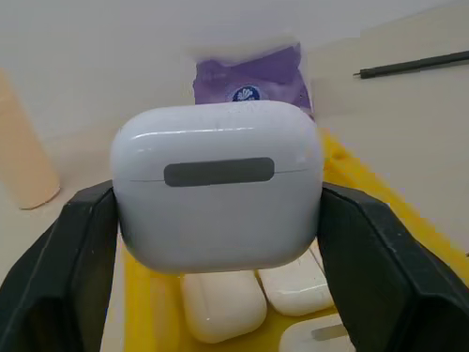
i wonder if the closed white case at (218, 182) is wider than 8.3 centimetres
(A) Yes
(B) No
=> B
What distance is the closed white case at (218, 182) from the camera at?
(A) 4.0 centimetres
(B) 8.5 centimetres
=> B
